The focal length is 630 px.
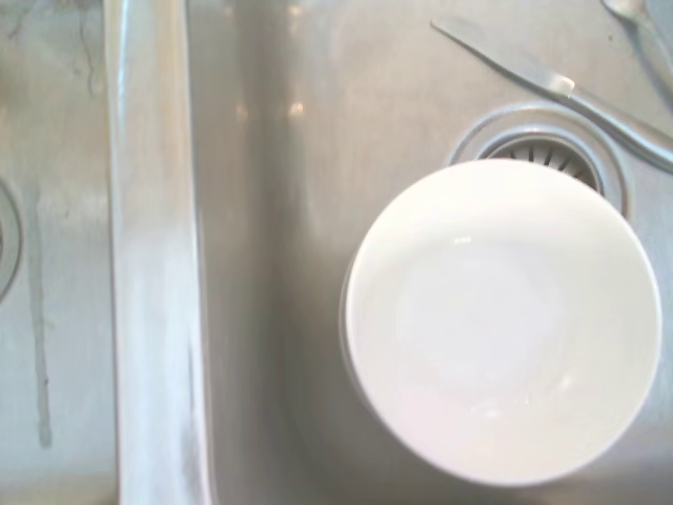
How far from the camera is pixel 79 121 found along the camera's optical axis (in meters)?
0.434

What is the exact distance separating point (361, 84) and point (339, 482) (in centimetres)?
27.0

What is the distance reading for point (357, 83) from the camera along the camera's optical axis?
435 mm

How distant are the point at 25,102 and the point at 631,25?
1.375 ft

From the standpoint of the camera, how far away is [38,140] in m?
0.433

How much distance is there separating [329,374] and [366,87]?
0.198 metres

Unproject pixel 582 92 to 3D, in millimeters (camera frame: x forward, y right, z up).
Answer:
(433, 161, 112)

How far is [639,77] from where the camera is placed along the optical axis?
1.431 feet

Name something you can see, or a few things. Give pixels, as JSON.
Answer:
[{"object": "white bowl", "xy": [502, 322]}]

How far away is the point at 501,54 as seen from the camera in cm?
43.5

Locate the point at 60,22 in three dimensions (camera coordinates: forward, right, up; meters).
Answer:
(0.438, -0.196, 0.161)

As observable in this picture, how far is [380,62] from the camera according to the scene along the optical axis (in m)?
0.436

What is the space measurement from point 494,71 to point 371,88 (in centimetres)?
8.5

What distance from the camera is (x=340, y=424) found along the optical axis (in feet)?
1.404

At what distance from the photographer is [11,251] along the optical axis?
1.401 ft
